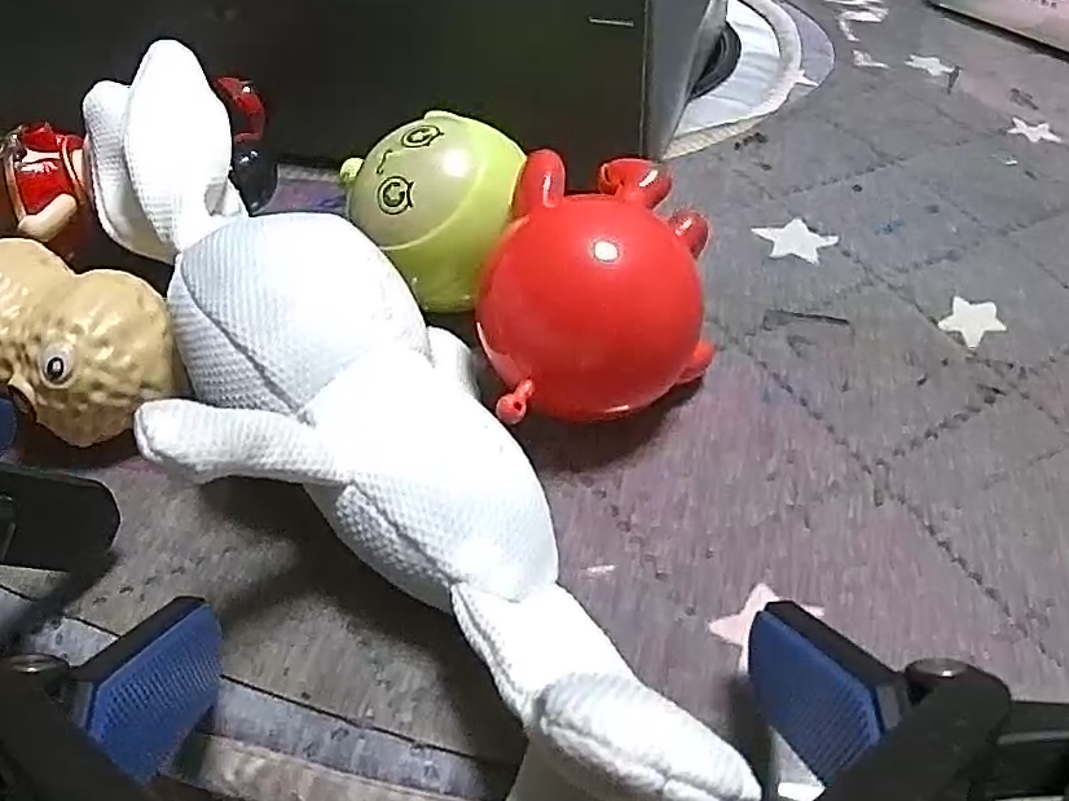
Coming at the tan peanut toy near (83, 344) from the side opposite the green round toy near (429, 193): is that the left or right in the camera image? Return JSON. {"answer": "left"}
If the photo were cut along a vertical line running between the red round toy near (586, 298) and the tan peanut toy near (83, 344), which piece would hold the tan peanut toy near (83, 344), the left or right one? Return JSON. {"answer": "left"}
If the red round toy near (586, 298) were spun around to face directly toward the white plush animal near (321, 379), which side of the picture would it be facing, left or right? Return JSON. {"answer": "left"}
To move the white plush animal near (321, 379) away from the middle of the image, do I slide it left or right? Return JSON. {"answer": "left"}
